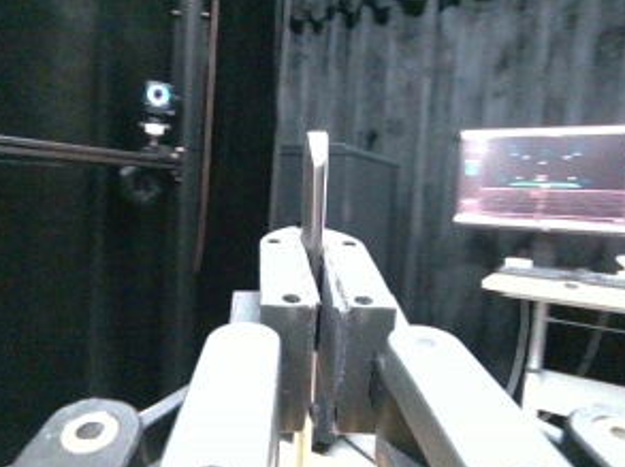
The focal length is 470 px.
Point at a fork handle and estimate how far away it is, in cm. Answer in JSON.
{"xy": [314, 190], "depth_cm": 9.3}
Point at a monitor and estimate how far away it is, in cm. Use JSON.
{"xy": [564, 178], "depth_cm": 156.7}
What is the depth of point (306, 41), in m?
2.303
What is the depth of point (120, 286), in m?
1.460
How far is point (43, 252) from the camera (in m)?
1.230
